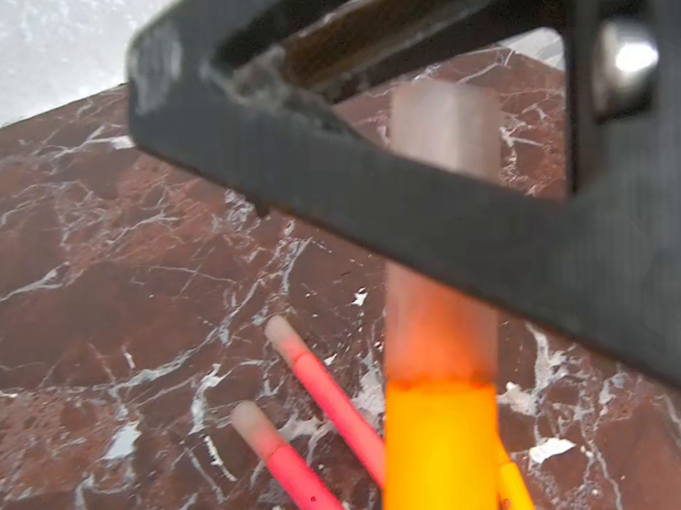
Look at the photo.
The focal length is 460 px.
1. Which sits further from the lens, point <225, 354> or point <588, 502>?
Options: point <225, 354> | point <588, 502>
point <225, 354>
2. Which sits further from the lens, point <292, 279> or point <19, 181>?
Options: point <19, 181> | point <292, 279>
point <19, 181>
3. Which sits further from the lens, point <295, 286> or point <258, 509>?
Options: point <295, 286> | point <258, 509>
point <295, 286>
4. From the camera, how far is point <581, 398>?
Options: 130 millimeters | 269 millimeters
269 millimeters
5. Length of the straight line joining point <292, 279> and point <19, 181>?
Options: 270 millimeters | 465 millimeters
270 millimeters
